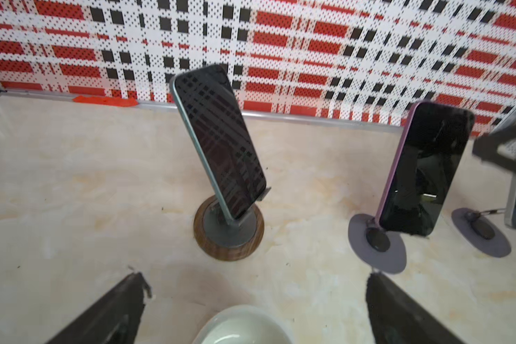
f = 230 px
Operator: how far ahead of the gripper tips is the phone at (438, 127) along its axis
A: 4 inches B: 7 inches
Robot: B
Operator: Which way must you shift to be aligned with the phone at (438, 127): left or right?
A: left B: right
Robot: B
